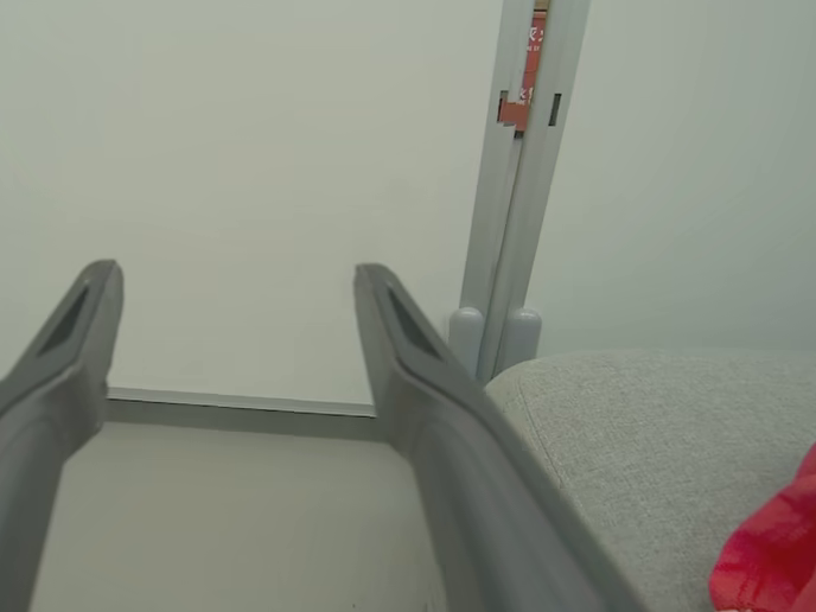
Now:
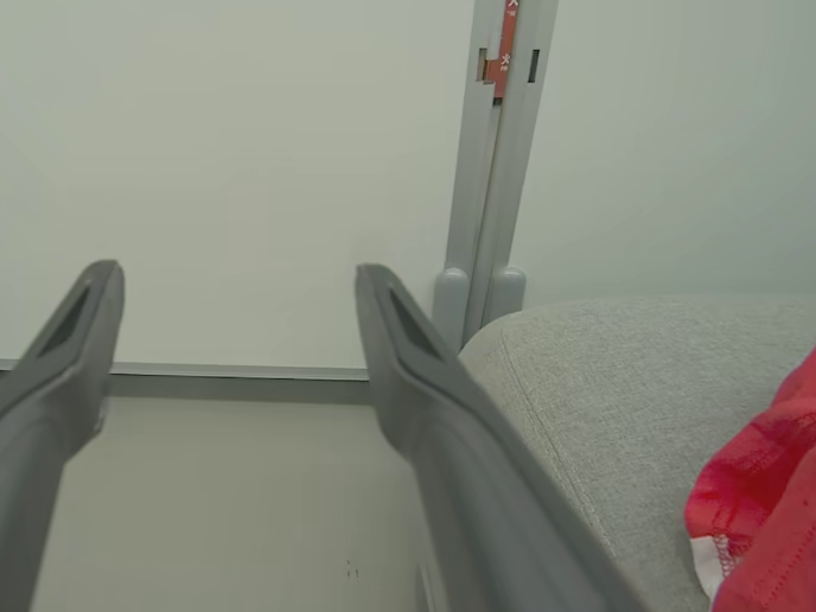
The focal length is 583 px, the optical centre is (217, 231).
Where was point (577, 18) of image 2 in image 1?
[599, 63]
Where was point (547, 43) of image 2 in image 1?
[570, 80]
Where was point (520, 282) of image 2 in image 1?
[535, 325]
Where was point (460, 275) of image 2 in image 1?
[475, 315]
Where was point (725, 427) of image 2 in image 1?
[750, 493]
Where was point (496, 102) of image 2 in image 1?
[517, 137]
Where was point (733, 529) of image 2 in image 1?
[760, 604]
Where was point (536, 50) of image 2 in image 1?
[558, 93]
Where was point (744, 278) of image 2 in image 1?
[764, 328]
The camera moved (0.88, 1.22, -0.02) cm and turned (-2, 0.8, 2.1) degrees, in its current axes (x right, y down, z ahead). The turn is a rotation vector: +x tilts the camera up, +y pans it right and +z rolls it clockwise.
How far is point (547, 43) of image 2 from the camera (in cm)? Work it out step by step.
Match in image 1: (570, 80)
Lens distortion: small
Without the rotation = (570, 80) rotated by (2, -0.8, -2.1) degrees = (556, 47)
Parallax in x = 556 − 547 = 9 px, too small to triangulate
Estimated depth ≈ 60.6 cm
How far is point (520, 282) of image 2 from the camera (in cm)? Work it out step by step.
Match in image 1: (535, 325)
Lens distortion: small
Without the rotation = (535, 325) rotated by (2, -0.8, -2.1) degrees = (526, 292)
Parallax in y = 292 − 282 = 10 px
Pixels from centre = 292 − 231 = 61 px
Depth = (focal length × move down − pixels from centre × move ahead) / parallax = (583 × 1.22 − 61 × (-0.02)) / 10 = (711.26 − (-1.22)) / 10 = 712.48 / 10 = 71.2 cm
